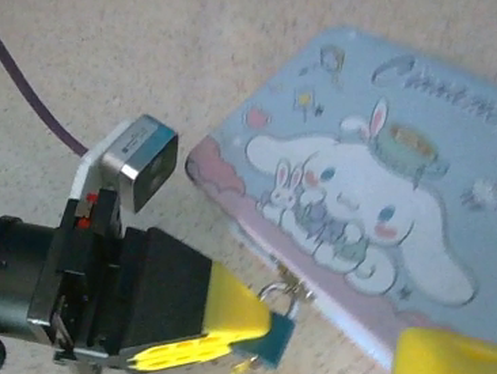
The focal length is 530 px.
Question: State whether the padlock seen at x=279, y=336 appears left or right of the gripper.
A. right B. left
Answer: A.

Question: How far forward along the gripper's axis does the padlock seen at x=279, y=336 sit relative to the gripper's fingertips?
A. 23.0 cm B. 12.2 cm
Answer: B.

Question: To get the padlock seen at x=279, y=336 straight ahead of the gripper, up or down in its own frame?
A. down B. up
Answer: A.

